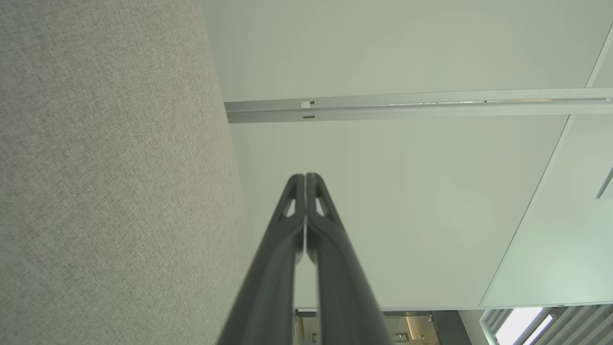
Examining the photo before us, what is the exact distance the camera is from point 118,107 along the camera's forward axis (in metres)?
0.186

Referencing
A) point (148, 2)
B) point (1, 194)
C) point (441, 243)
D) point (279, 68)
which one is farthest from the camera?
point (441, 243)

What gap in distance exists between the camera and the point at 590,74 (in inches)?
25.66

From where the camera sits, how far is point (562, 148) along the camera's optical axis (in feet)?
2.483

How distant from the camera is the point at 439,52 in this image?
63.2 centimetres

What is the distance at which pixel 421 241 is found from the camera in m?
0.984

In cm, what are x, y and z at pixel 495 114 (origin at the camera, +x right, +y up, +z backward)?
(48.9, 15.0, -70.1)

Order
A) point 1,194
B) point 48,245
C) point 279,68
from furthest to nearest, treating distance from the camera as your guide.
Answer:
point 279,68 > point 48,245 > point 1,194

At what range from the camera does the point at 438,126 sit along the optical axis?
2.409 ft

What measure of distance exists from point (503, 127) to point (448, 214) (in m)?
0.322

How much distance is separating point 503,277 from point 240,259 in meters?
1.082

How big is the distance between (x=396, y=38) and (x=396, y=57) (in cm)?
4.2

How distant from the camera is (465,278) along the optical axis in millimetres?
1073

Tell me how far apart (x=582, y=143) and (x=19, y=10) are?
1108mm

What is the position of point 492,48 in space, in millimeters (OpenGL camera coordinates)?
(432, 290, -621)

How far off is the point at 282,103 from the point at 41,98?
630mm

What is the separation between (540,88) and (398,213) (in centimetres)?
51.0

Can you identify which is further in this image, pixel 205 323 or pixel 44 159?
pixel 205 323

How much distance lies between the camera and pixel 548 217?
0.885 metres

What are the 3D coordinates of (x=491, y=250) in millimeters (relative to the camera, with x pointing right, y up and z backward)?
(669, -282, -990)

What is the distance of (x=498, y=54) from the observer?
0.628m

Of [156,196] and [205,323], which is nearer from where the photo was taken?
[156,196]

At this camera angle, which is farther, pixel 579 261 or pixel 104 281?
pixel 579 261
